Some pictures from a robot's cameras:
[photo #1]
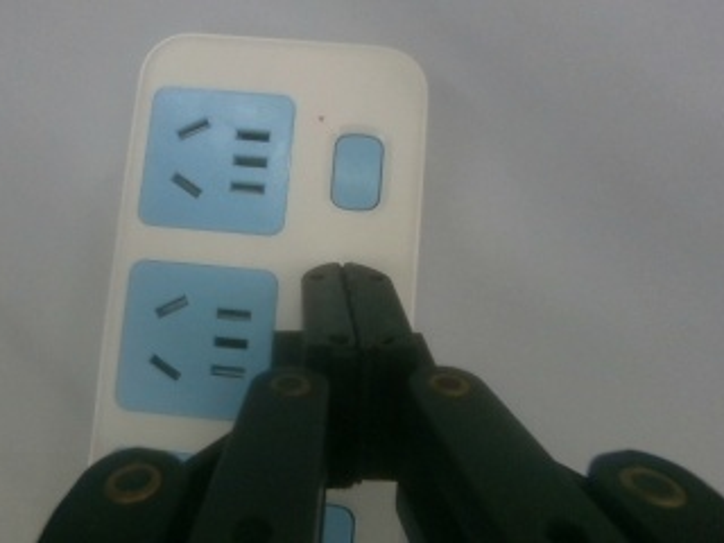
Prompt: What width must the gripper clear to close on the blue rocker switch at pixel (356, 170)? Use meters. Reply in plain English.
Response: Side to side, the width of the blue rocker switch at pixel (356, 170) is about 0.011 meters.

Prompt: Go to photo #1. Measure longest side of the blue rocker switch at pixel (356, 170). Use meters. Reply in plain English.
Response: The physical length of the blue rocker switch at pixel (356, 170) comes to roughly 0.018 meters.

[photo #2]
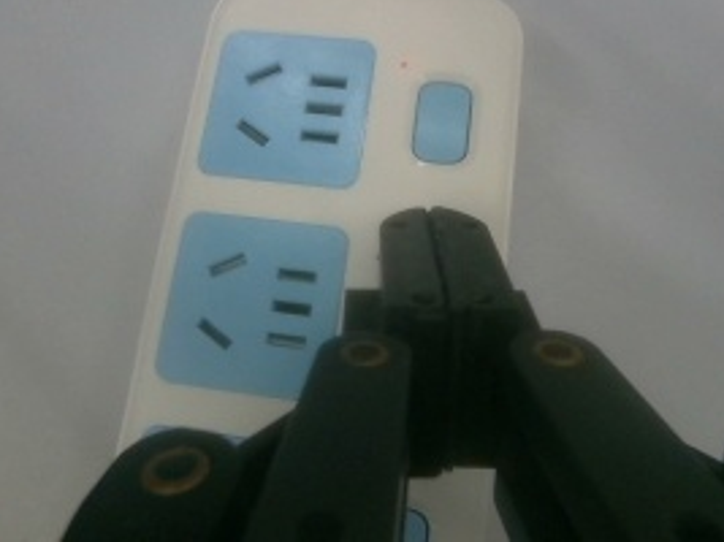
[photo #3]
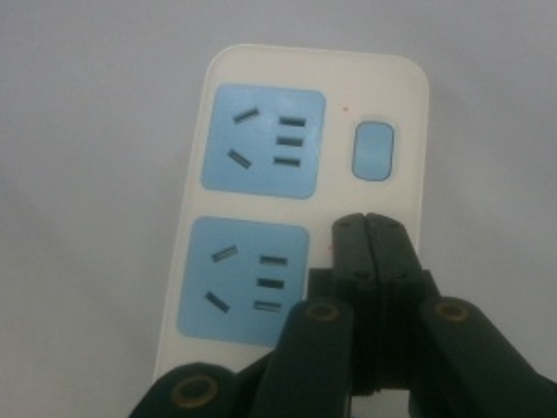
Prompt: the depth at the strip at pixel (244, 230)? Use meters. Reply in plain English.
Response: The z-distance from the camera to the strip at pixel (244, 230) is 0.115 meters.

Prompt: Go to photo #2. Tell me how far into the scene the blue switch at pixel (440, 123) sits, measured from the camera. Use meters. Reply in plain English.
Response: From the look of it, the blue switch at pixel (440, 123) is 0.123 meters from the camera.

